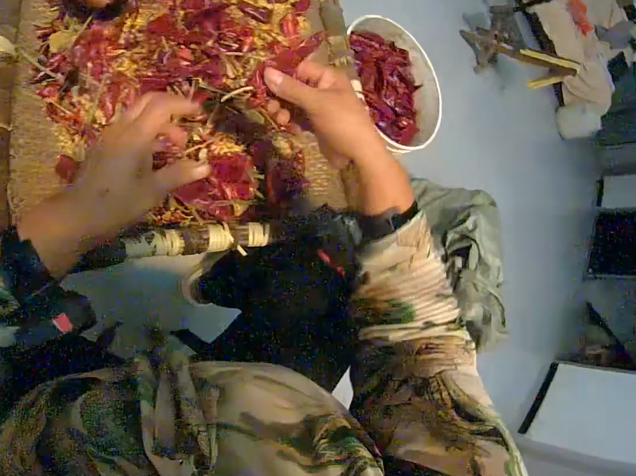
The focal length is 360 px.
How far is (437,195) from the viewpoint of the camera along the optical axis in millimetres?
1047

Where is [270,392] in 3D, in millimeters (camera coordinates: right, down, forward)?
(-33, 120, 256)

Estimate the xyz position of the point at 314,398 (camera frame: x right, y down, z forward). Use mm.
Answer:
(1, 126, 261)

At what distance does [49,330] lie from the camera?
0.208 meters

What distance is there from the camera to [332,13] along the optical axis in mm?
557

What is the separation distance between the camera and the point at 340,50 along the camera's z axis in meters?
0.553

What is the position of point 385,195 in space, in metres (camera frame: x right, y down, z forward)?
(0.062, -0.038, 0.324)

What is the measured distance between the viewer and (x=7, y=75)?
26.4 cm

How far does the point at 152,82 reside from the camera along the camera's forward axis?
402 mm

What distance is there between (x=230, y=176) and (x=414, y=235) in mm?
264

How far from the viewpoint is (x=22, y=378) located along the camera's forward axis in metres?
0.185

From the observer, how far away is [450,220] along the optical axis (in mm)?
986

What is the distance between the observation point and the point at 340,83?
315mm
